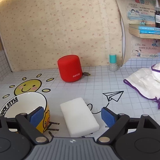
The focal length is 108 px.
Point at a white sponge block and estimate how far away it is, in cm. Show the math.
Pixel: (79, 117)
Opposite edges: (65, 122), (91, 112)
Size in pixels = √((91 − 65)² + (122 − 112)²) = 28 px
Real size ≈ 5.9 cm
Distance = focal length × real size / size in pixels = 108 × 5.9 / 28 = 22.8 cm
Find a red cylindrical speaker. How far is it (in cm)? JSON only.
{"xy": [69, 68], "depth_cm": 34.5}
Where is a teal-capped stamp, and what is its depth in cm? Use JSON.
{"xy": [113, 62], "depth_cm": 38.2}
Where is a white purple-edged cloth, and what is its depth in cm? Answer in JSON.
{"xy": [150, 82], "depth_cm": 27.2}
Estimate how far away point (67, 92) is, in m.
0.333
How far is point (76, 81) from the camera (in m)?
0.377
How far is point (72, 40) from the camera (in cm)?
41.4
